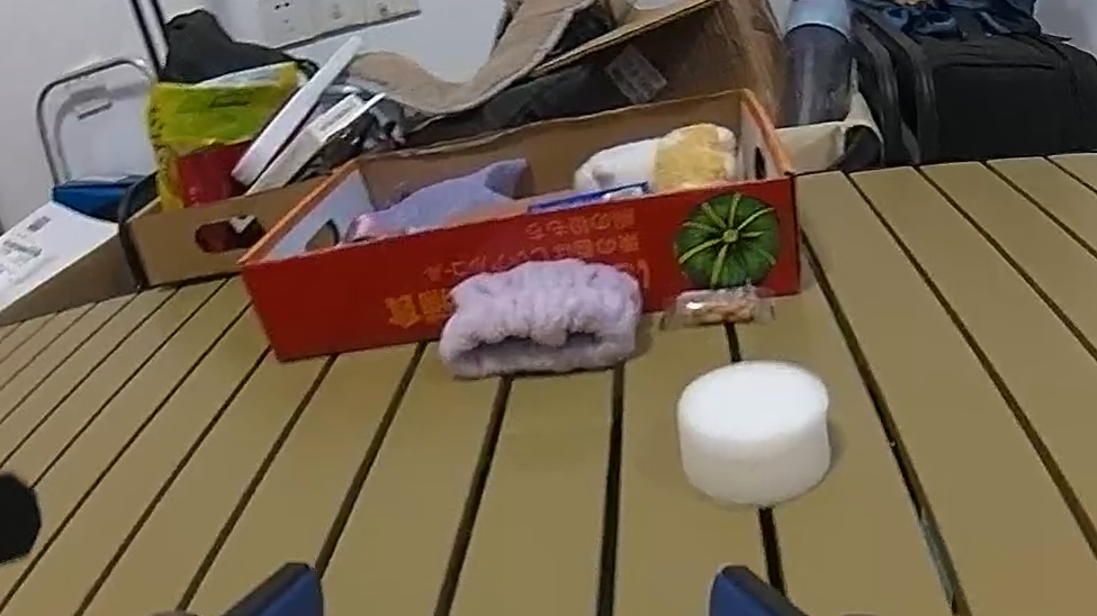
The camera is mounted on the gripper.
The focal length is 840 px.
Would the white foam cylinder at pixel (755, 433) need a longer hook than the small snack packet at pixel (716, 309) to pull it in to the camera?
No.
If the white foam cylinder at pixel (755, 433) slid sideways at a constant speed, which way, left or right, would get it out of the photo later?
Left.
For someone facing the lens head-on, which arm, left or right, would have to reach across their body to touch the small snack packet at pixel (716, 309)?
Right.
